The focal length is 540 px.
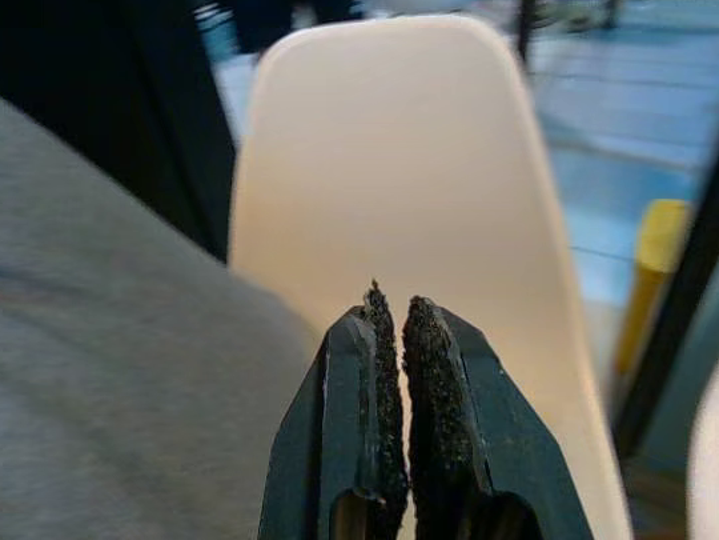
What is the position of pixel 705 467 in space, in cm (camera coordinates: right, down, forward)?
(24.0, 13.7, 38.5)

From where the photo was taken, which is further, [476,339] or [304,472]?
[476,339]

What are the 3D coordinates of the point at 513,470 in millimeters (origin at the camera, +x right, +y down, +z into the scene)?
(19, 25, 69)

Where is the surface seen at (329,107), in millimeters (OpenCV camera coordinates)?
(-23, -125, 414)

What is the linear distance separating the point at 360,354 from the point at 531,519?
0.03 metres

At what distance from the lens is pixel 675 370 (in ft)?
2.15

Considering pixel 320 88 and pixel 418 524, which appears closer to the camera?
pixel 418 524

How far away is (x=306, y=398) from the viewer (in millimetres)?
77

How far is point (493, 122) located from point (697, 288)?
334 mm

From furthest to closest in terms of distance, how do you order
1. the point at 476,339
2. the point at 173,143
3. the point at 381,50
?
the point at 173,143, the point at 381,50, the point at 476,339

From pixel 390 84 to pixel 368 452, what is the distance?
365 millimetres

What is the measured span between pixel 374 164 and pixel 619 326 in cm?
70.8

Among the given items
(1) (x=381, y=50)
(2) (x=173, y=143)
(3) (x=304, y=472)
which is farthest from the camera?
(2) (x=173, y=143)

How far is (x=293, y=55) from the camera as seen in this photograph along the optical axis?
16.04 inches

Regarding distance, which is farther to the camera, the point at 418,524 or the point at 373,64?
the point at 373,64

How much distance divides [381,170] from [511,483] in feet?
1.21

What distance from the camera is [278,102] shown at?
1.382 feet

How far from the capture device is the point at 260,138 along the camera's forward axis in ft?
1.42

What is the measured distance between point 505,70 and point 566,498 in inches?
13.89

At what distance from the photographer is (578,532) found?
65 mm

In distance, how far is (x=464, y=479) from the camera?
2.77 inches

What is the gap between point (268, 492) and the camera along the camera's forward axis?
72 millimetres

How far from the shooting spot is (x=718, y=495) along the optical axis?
37.9cm
